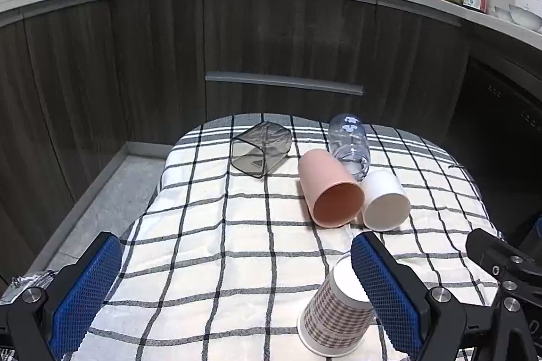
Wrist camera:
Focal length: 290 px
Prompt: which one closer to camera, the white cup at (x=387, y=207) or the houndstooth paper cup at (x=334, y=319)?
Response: the houndstooth paper cup

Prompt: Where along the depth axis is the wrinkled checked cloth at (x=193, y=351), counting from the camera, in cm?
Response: approx. 22.4 cm

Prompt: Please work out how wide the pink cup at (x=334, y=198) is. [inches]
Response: approx. 2.6 in

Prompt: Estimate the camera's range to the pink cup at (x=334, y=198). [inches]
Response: approx. 14.9 in

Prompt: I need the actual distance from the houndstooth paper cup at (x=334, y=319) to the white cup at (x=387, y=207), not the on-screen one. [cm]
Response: approx. 19.4 cm

